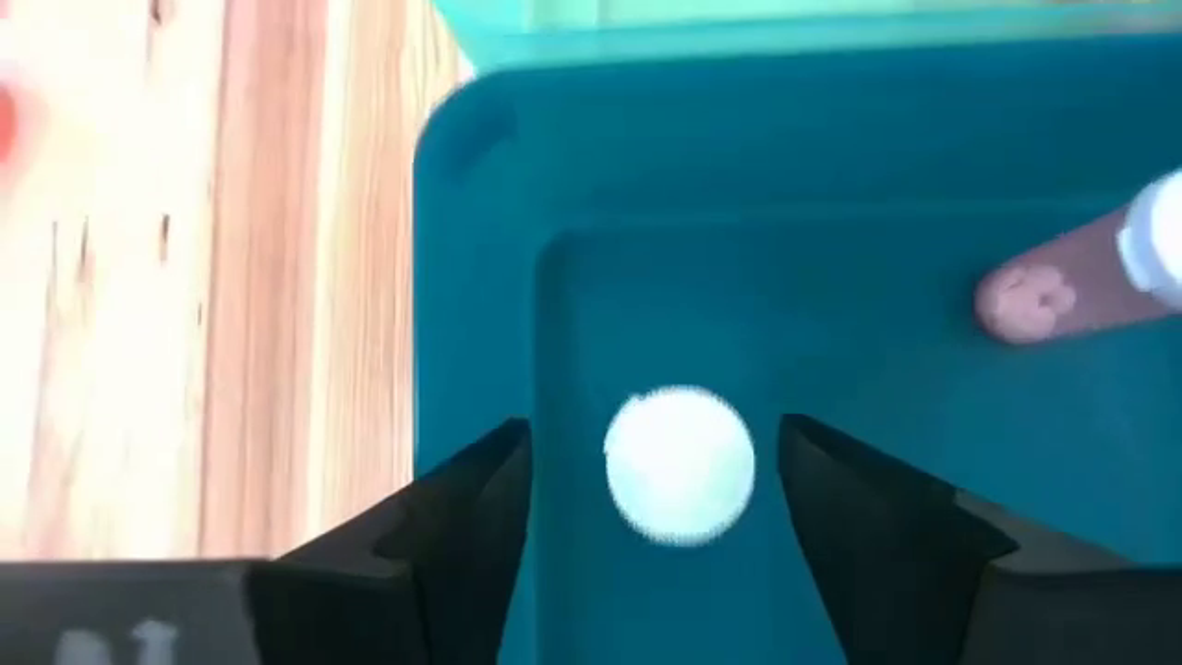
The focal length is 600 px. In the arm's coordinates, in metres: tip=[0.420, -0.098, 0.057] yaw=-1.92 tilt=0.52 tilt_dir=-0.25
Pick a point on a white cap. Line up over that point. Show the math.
White cap: at (678, 453)
Spot straight below the gripper: (652, 442)
Gap right in the picture ~ 0.004 m
Gap up in the picture ~ -0.002 m
Picture right, in the arm's axes = (cos(yaw), sin(yaw)) = (cos(-1.92), sin(-1.92)) = (-0.342, -0.940)
Picture up, in the arm's axes = (-sin(yaw), cos(yaw)) = (0.940, -0.342)
Move = gap right * picture right + gap up * picture up = 0.004 * (-0.342, -0.940) + (-0.002) * (0.940, -0.342) = (-0.003, -0.003) m
Goal = tip + move = (0.420, -0.098) + (-0.003, -0.003) = (0.417, -0.101) m
Distance to move = sqrt((-0.003)**2 + (-0.003)**2) = 0.004 m
Lined up to begin with (within 0.02 m)? 0.004 < 0.02, so yes
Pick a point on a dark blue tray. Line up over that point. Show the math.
Dark blue tray: at (724, 224)
Spot straight below the gripper: (652, 442)
Gap right in the picture ~ 0.022 m
Gap up in the picture ~ 0.061 m
Picture right, in the arm's axes = (cos(yaw), sin(yaw)) = (cos(-1.92), sin(-1.92)) = (-0.342, -0.940)
Picture up, in the arm's axes = (-sin(yaw), cos(yaw)) = (0.940, -0.342)
Move = gap right * picture right + gap up * picture up = 0.022 * (-0.342, -0.940) + 0.061 * (0.940, -0.342) = (0.050, -0.042) m
Goal = tip + move = (0.420, -0.098) + (0.050, -0.042) = (0.470, -0.140) m
Distance to move = sqrt(0.050**2 + (-0.042)**2) = 0.065 m
Lined up to begin with (within 0.02 m)? 0.065 >= 0.02, so no
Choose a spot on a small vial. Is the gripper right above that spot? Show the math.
Small vial: at (1094, 283)
Spot straight below the gripper: (652, 442)
Gap right in the picture ~ 0.089 m
Gap up in the picture ~ 0.031 m
Picture right, in the arm's axes = (cos(yaw), sin(yaw)) = (cos(-1.92), sin(-1.92)) = (-0.342, -0.940)
Picture up, in the arm's axes = (-sin(yaw), cos(yaw)) = (0.940, -0.342)
Move = gap right * picture right + gap up * picture up = 0.089 * (-0.342, -0.940) + 0.031 * (0.940, -0.342) = (-0.001, -0.094) m
Goal = tip + move = (0.420, -0.098) + (-0.001, -0.094) = (0.419, -0.192) m
Distance to move = sqrt((-0.001)**2 + (-0.094)**2) = 0.094 m
Lined up (within 0.02 m)? 0.094 >= 0.02, so no
